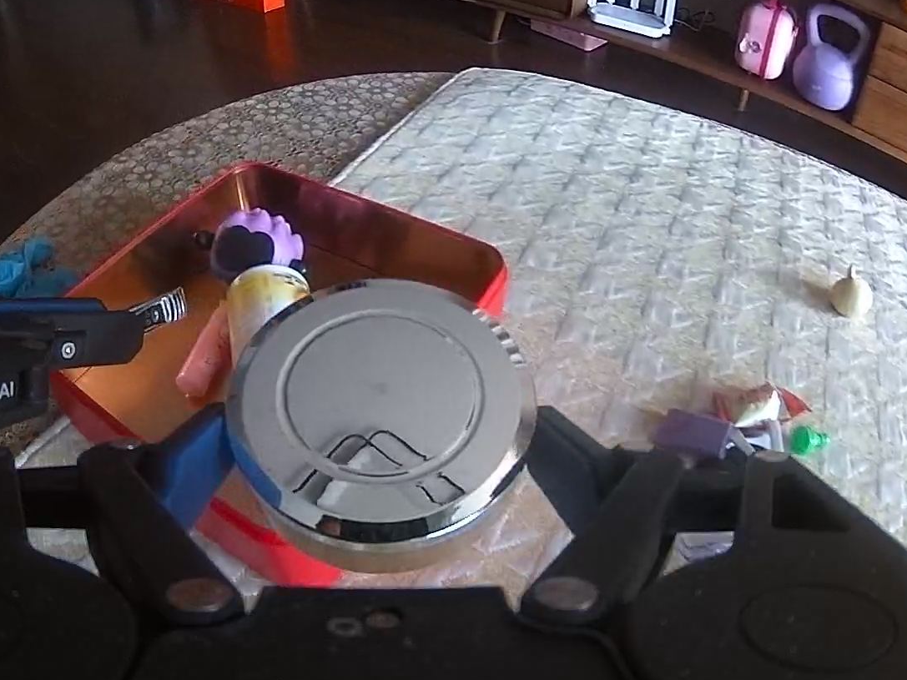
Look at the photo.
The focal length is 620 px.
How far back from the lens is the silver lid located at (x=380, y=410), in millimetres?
Its depth is about 112 mm.

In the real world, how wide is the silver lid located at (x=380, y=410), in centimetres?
Somewhere near 5.7 cm.

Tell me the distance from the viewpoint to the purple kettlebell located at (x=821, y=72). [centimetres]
121.2 cm.

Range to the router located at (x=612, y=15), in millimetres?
Around 1609 mm.

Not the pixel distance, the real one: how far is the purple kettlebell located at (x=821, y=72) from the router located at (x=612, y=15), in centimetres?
The distance is about 63.3 cm.

